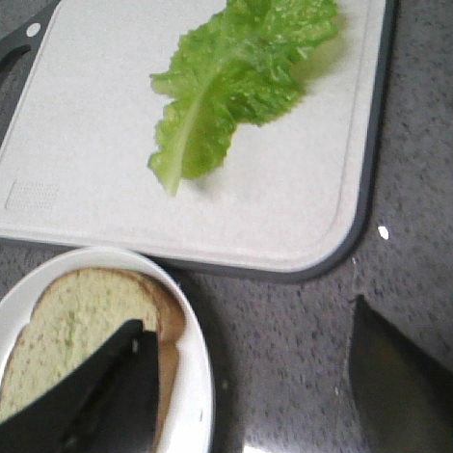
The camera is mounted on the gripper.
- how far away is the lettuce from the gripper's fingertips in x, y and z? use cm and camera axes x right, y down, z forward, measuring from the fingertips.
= (-1.0, -12.1, 19.2)
